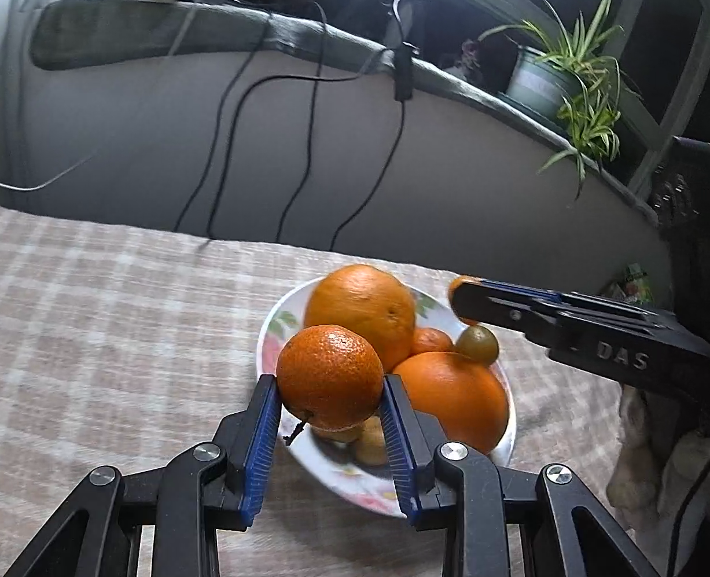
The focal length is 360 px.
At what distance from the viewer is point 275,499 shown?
0.159 metres

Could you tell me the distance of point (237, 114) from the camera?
34.8 cm

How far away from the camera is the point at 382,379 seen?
11.4 centimetres

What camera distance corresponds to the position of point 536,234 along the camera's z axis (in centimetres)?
55.9

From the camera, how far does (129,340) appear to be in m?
0.191

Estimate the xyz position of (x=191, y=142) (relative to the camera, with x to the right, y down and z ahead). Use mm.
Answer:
(-186, -170, 354)

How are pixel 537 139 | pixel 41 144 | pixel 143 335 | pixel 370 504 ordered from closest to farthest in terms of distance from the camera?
pixel 370 504
pixel 143 335
pixel 41 144
pixel 537 139

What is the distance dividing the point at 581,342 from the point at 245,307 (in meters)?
0.215

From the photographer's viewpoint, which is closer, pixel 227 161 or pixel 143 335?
pixel 143 335

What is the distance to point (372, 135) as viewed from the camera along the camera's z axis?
0.400 m

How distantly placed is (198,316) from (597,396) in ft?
1.356

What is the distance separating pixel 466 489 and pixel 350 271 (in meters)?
0.157

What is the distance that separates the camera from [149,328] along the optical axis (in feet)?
0.669

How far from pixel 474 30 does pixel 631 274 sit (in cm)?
88.2

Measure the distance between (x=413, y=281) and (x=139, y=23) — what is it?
40.5 centimetres

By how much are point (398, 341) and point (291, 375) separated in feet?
0.355

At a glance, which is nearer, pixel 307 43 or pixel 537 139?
pixel 307 43

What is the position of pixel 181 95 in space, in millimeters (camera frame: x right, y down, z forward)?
(-185, -213, 314)

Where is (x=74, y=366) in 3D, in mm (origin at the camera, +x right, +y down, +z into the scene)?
(-167, 47, 160)

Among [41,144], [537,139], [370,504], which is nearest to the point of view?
[370,504]

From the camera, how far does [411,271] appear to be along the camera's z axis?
1.205 ft

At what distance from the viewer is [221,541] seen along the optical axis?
131 mm

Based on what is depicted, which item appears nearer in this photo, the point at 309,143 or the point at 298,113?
the point at 298,113
